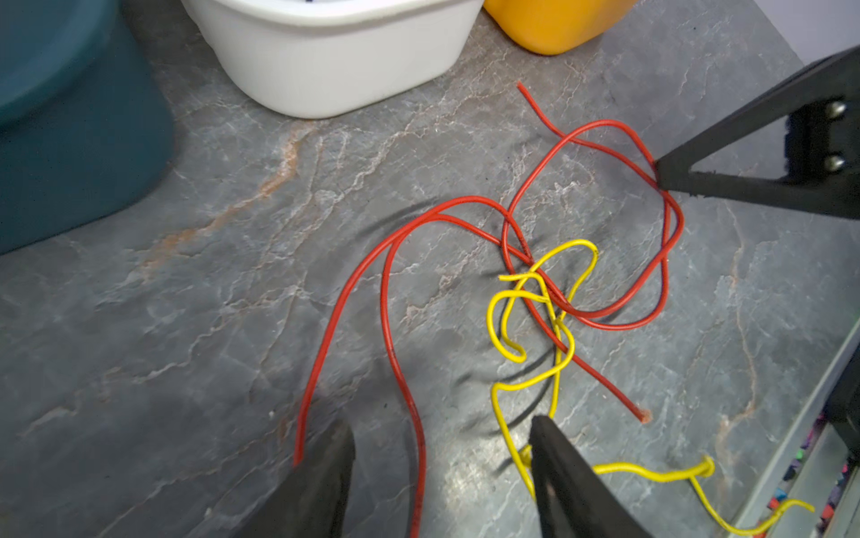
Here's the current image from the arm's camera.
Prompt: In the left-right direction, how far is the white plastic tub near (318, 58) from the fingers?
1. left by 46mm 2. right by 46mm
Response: 1

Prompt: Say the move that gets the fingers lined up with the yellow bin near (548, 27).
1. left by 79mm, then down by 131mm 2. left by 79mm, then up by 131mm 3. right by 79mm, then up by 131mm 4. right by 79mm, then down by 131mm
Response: 3

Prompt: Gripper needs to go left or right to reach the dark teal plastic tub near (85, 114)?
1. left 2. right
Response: 1

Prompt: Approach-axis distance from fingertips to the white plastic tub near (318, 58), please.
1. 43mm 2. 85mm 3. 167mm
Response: 2

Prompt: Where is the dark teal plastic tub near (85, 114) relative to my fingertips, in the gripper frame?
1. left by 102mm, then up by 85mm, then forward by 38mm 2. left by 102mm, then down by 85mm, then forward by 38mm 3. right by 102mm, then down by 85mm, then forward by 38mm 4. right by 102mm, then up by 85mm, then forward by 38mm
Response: 1

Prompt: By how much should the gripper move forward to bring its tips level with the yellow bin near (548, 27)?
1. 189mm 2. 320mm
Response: 1

